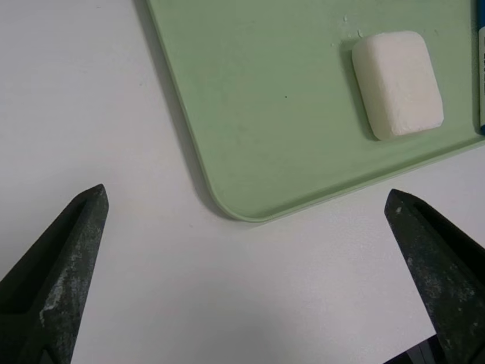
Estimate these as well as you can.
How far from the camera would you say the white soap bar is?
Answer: Approximately 29.6 cm.
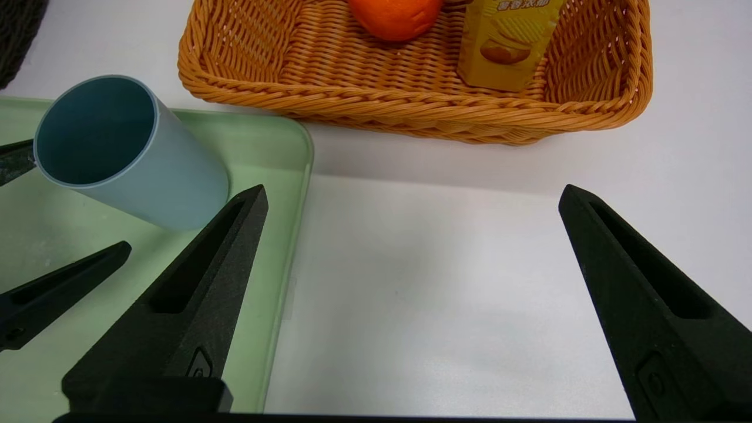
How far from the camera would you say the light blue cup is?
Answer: Approximately 25.8 cm.
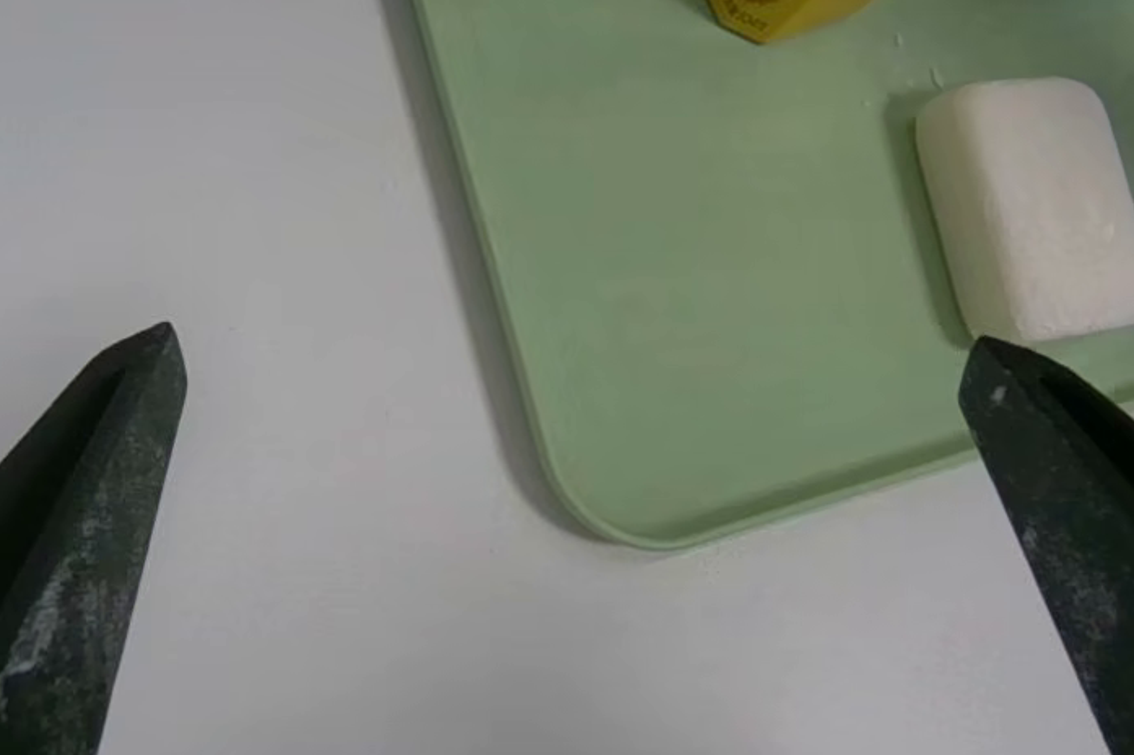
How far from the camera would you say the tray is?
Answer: Approximately 32.3 cm.
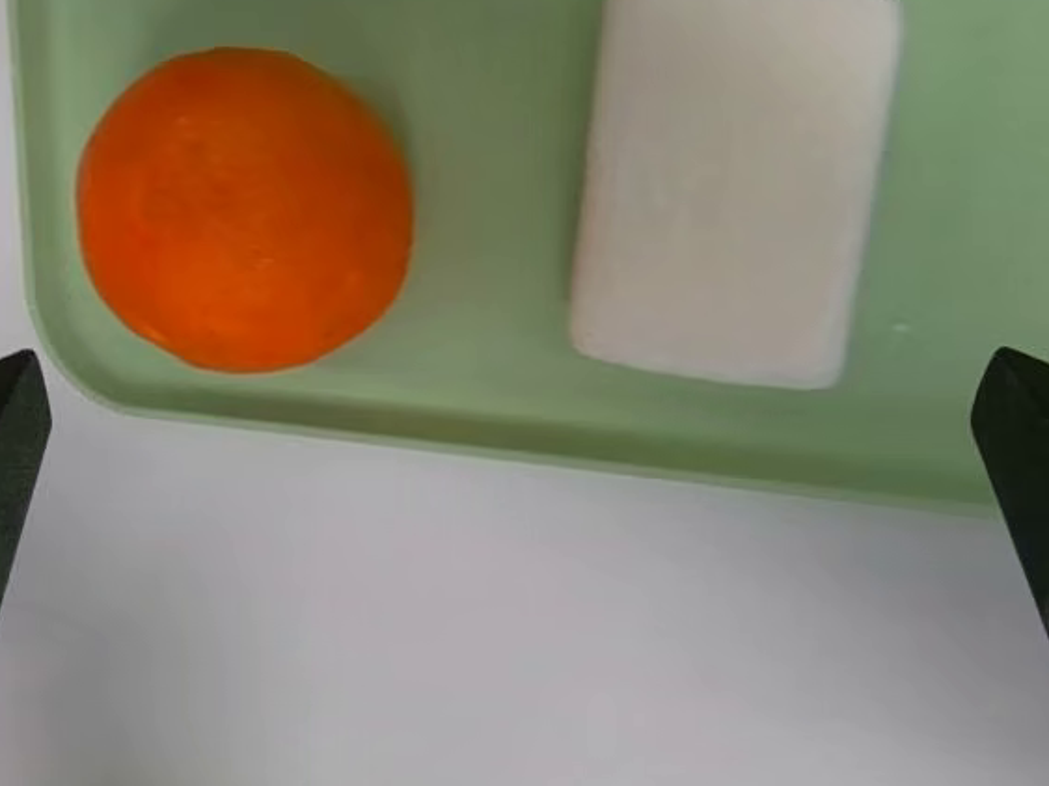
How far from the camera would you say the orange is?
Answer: Approximately 24.3 cm.
